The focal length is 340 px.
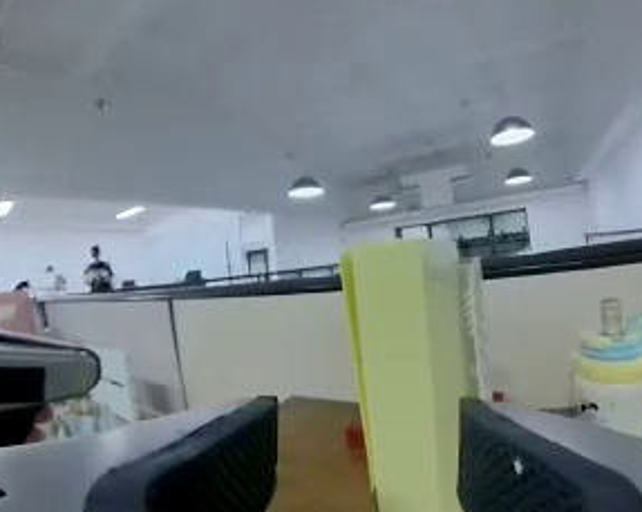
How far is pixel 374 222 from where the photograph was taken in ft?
23.115

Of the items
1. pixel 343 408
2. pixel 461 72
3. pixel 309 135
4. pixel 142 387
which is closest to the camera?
pixel 343 408

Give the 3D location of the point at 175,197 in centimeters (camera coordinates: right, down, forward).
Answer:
(-217.1, -84.5, 485.3)

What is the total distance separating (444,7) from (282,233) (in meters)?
4.708

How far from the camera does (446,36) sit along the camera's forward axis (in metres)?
3.120

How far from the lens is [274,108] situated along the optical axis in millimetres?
4438

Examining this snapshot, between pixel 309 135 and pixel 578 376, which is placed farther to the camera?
pixel 309 135

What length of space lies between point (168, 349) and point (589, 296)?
1.191 metres

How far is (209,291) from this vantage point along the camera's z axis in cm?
98.0

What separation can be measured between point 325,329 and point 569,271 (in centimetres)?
51.4

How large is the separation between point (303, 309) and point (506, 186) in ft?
19.253

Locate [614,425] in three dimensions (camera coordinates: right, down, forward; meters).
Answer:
(0.391, 0.241, 0.337)

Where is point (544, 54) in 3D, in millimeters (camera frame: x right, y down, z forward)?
(2660, -2442, 3167)

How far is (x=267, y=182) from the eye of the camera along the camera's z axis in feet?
18.811

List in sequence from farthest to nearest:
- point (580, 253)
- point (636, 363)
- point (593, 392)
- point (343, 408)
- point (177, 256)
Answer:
point (177, 256), point (343, 408), point (580, 253), point (593, 392), point (636, 363)

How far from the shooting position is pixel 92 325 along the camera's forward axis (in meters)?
1.514

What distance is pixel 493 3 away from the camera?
2.574 m

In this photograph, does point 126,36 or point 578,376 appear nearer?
point 578,376

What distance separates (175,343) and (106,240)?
529.7cm

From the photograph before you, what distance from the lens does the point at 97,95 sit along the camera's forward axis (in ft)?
11.347

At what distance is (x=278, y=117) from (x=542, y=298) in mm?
4769

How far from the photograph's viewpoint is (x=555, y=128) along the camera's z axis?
4393 millimetres

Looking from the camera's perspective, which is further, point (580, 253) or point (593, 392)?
point (580, 253)
